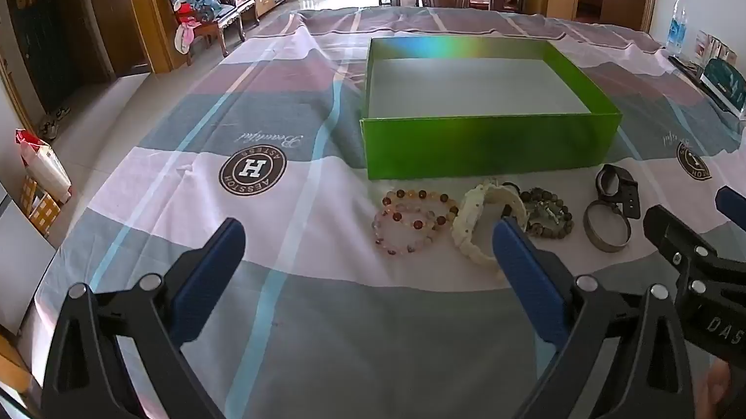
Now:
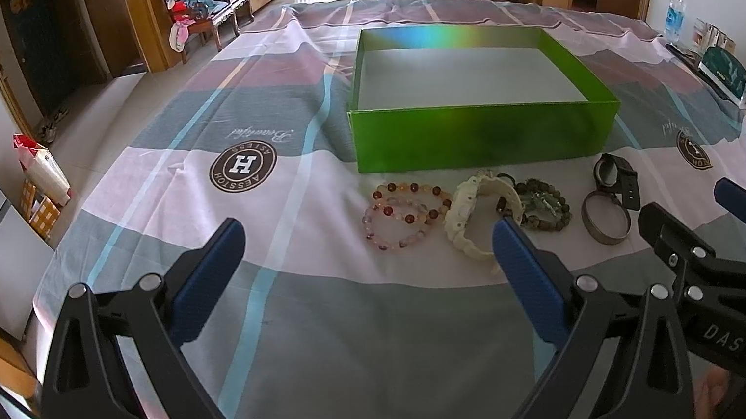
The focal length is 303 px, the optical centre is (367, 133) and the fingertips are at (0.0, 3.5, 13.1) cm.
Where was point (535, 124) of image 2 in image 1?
[539, 135]
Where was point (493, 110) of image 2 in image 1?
[499, 121]
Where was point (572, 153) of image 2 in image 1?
[574, 163]
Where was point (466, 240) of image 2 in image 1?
[473, 246]
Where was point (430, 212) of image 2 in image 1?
[437, 219]
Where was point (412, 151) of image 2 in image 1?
[420, 159]
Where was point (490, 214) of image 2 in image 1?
[496, 220]
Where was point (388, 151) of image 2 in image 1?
[397, 158]
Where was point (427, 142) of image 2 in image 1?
[436, 151]
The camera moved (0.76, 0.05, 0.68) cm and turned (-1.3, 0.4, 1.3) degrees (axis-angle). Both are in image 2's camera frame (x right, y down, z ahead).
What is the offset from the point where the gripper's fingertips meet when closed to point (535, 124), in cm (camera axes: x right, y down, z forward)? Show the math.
Match in image 1: (539, 135)
Lens distortion: too large to triangulate
Depth by eye ≈ 24.6 cm
Right of the camera ≈ 15.3 cm
Down from the camera ≈ -0.8 cm
From the fingertips = (right, down, depth) − fingertips = (15.3, -0.8, 24.6) − (0.0, 3.5, 13.1) = (15.3, -4.3, 11.5) cm
Between the fingers? no
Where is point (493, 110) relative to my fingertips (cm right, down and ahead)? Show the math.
Match in image 1: (499, 121)
Lens distortion: small
Corrected for the turn = (499, 121) rotated by (1.3, -0.4, -1.3) degrees = (496, 111)
Disparity in x = 496 − 493 = 3 px, too small to triangulate
Depth by eye ≈ 23.7 cm
Right of the camera ≈ 10.5 cm
Down from the camera ≈ -1.9 cm
From the fingertips = (right, down, depth) − fingertips = (10.5, -1.9, 23.7) − (0.0, 3.5, 13.1) = (10.5, -5.4, 10.6) cm
Between the fingers? no
